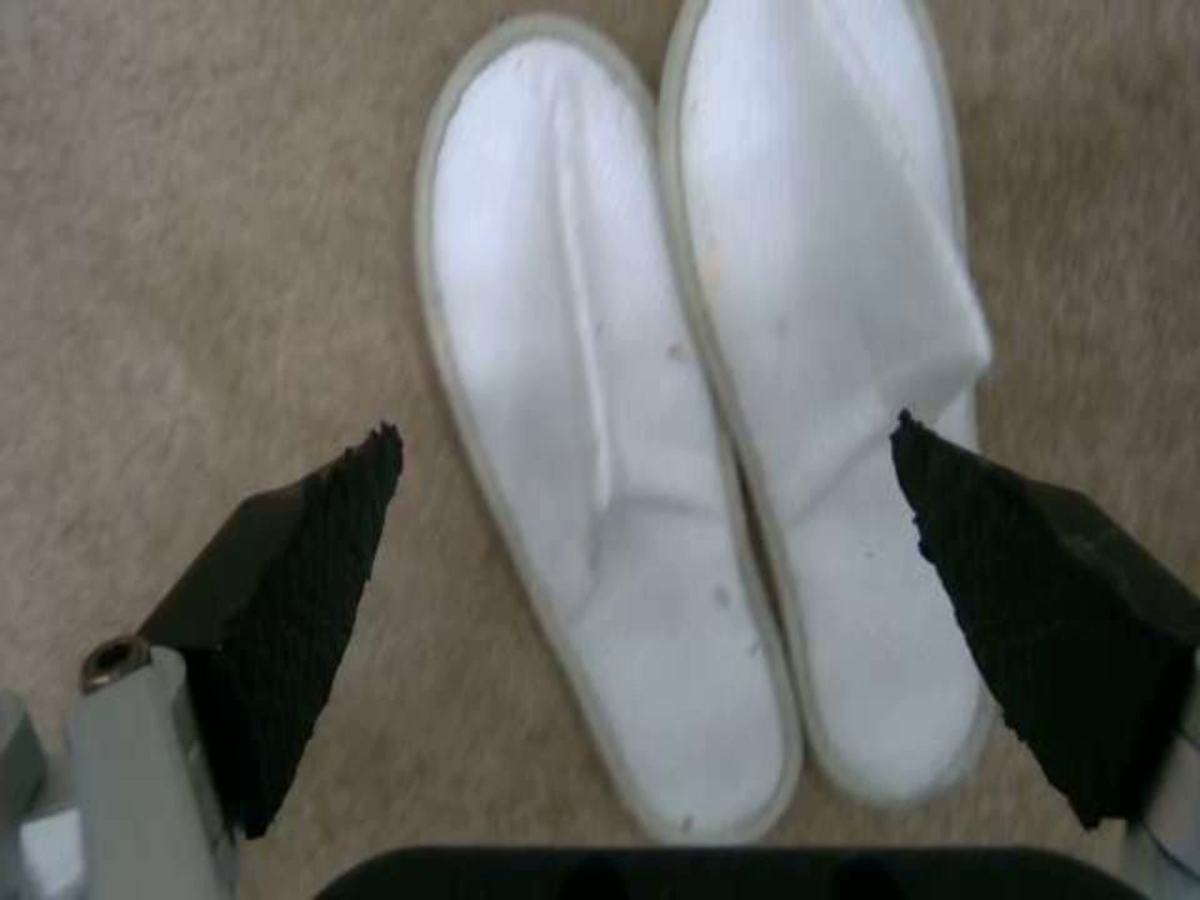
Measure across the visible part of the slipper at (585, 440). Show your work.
Actual size ≈ 9.9 cm
Opposite edges: (473, 468), (714, 410)
Apparent size = √((714 - 473)² + (468 - 410)²) = 248 px
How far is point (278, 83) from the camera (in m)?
0.243
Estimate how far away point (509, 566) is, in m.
0.265
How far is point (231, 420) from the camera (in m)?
0.261
